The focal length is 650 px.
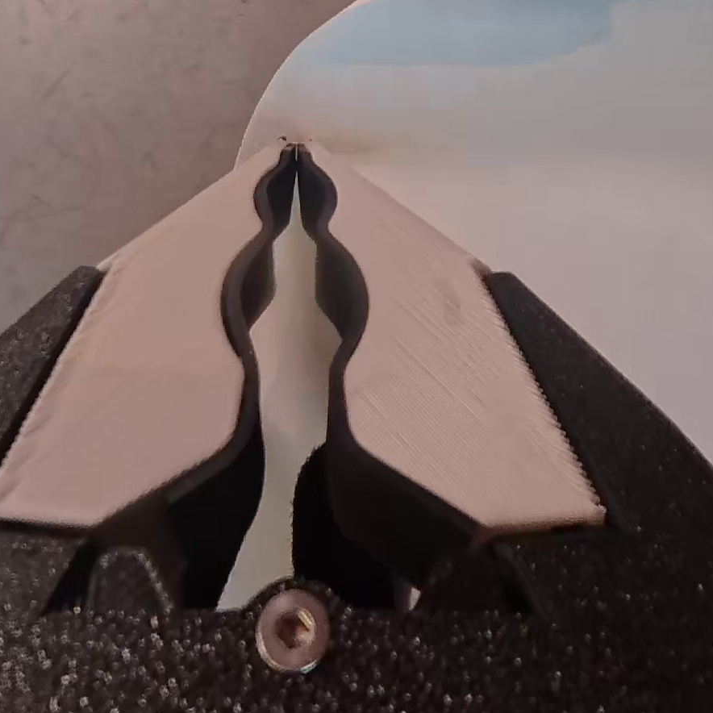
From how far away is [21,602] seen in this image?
6.1 cm

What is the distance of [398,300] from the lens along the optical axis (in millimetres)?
93

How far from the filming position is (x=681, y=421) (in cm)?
15.9

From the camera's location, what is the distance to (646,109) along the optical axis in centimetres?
15.7

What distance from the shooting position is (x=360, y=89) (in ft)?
0.497

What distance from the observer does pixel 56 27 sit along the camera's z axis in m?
0.146

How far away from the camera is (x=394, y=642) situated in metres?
0.058

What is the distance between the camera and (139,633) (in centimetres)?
5.6

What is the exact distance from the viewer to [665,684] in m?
0.060
